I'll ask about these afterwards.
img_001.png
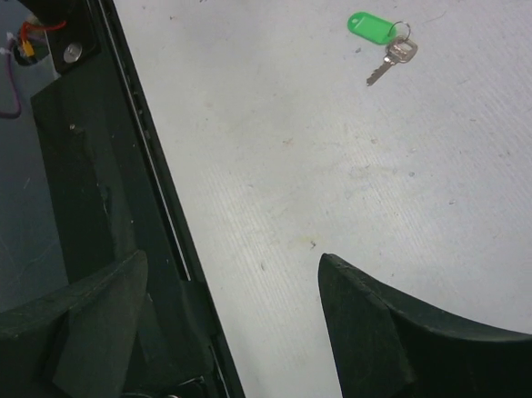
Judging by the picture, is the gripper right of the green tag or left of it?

left

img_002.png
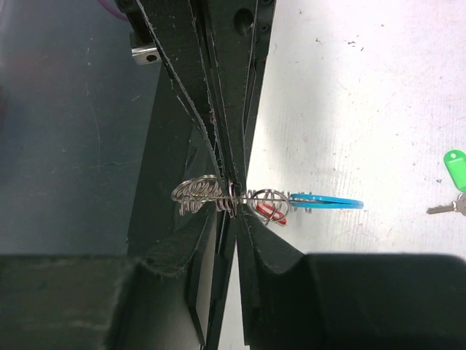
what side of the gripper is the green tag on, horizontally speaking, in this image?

right

